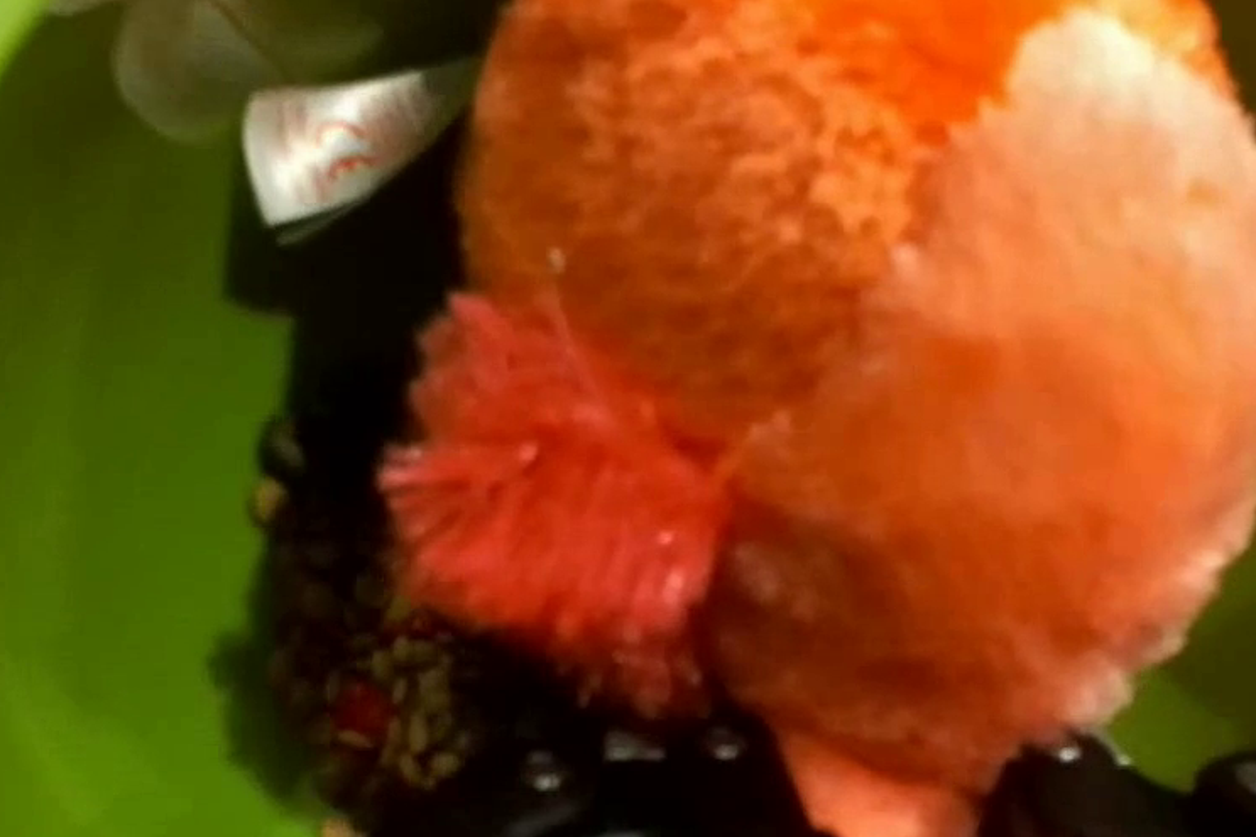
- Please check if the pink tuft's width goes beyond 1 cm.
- Yep.
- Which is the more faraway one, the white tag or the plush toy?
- the white tag
